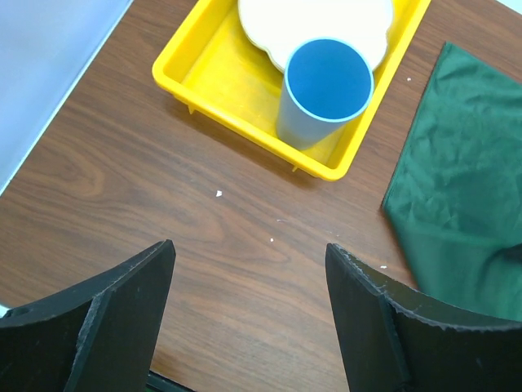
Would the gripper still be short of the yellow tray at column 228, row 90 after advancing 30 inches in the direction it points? no
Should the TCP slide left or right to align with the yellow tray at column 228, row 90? The answer is left.
